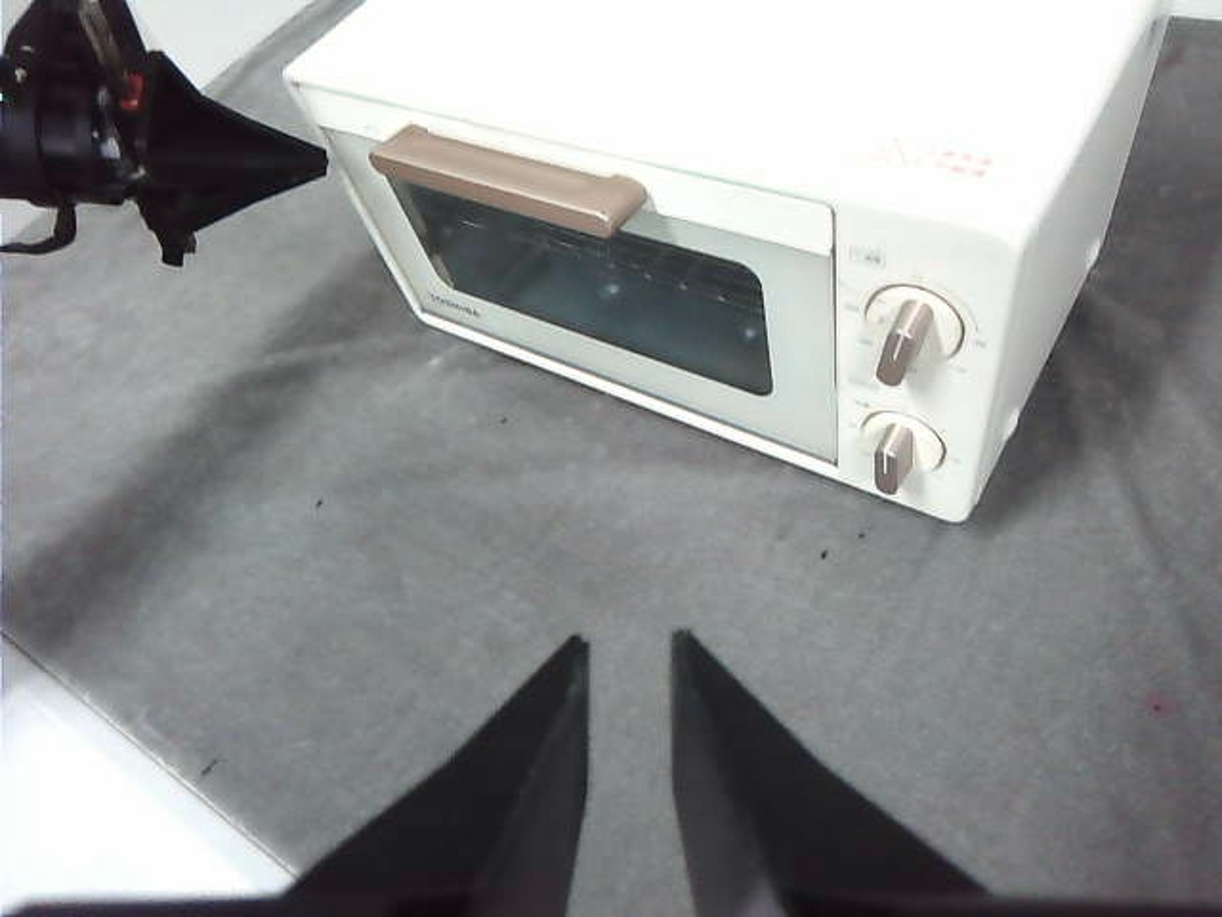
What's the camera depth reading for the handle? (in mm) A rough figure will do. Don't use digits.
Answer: three hundred forty-two millimetres
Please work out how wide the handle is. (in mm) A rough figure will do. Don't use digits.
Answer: twenty-four millimetres
